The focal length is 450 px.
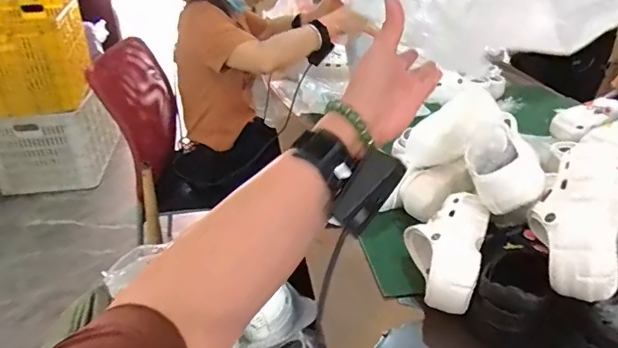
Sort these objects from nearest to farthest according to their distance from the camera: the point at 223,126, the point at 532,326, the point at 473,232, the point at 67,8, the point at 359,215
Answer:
1. the point at 359,215
2. the point at 532,326
3. the point at 473,232
4. the point at 223,126
5. the point at 67,8

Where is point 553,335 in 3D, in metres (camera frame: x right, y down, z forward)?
(0.336, 0.222, 0.619)

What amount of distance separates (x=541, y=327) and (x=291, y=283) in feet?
1.37

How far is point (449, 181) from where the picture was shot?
0.87 m

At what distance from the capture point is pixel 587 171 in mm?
645

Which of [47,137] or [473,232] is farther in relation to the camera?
[47,137]

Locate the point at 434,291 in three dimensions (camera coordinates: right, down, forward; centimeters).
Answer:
(18.6, 17.5, 66.8)

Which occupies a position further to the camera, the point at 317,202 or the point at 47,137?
the point at 47,137

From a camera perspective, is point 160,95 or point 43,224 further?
point 43,224

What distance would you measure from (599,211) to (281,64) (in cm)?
68.3

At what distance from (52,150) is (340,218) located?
192.3 cm

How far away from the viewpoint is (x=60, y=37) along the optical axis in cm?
177.2

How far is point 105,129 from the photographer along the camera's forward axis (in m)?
2.15

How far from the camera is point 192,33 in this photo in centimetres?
109.1

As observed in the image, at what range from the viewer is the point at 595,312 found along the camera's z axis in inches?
23.67

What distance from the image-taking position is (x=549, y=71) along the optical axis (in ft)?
5.27

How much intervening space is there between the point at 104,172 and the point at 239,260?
199.7 centimetres

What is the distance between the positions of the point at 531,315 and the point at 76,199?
191.5cm

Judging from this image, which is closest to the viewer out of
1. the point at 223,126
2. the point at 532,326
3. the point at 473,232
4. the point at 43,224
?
the point at 532,326

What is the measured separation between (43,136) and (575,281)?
194.6cm

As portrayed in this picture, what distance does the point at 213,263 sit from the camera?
34.0 centimetres

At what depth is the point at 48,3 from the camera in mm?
2035

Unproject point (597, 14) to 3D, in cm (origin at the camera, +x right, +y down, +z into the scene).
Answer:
(28.6, -15.8, 44.7)
